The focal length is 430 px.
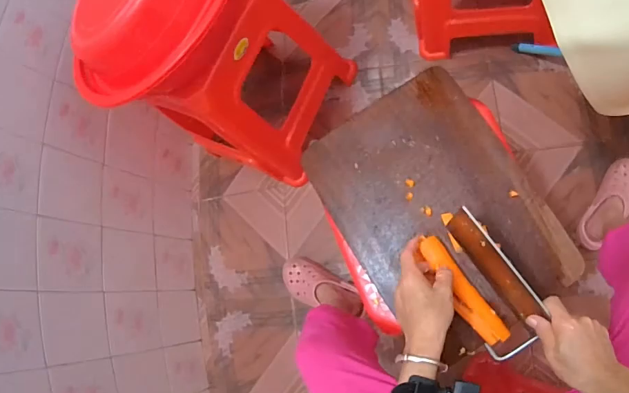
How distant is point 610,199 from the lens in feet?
2.688

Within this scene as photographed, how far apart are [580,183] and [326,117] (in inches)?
28.01

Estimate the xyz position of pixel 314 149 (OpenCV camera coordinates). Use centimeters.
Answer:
(-0.2, -7.0, 63.8)

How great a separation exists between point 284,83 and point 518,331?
1015 millimetres

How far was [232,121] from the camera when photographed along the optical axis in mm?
865

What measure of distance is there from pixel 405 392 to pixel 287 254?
77.1 cm

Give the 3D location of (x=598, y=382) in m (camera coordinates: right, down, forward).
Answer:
(0.269, 0.187, 0.320)

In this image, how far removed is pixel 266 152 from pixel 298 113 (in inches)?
4.83

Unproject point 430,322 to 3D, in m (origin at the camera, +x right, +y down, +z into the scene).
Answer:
(0.121, 0.136, 0.431)

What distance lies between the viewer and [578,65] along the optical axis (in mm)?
429

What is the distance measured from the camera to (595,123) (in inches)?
36.08

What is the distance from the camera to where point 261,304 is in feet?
3.854

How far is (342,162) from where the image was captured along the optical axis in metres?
0.617

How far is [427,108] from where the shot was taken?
583 mm

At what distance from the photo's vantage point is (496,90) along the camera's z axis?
1030 mm

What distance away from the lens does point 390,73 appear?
3.757 ft
